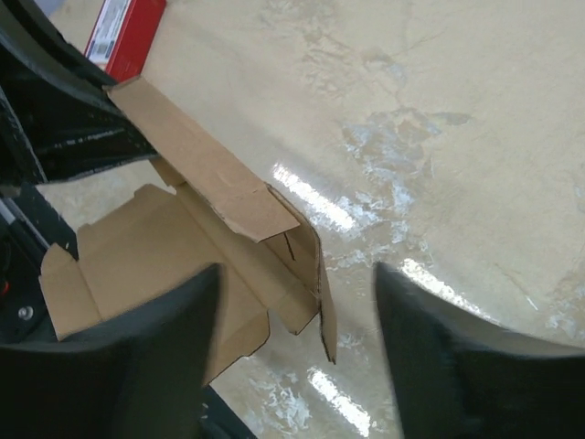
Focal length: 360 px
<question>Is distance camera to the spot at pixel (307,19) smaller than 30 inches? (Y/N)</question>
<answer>Y</answer>
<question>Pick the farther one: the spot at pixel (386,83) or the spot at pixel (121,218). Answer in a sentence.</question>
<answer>In terms of distance to the camera, between the spot at pixel (386,83) and the spot at pixel (121,218) the larger belongs to the spot at pixel (386,83).</answer>
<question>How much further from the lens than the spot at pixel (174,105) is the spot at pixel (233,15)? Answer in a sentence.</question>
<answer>The front-to-back separation from the spot at pixel (174,105) back to the spot at pixel (233,15) is 9.6 inches.</answer>
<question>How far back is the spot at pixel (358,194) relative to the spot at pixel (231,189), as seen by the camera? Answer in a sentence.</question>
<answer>The additional distance from the camera to the spot at pixel (358,194), beyond the spot at pixel (231,189), is 7.2 inches.</answer>
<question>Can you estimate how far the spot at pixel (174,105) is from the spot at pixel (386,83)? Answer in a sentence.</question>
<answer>Taking depth into account, the spot at pixel (386,83) and the spot at pixel (174,105) are 9.5 inches apart.</answer>
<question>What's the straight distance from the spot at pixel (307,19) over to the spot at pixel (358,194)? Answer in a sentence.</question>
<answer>The distance separating the spot at pixel (307,19) and the spot at pixel (358,194) is roughly 8.6 inches.</answer>
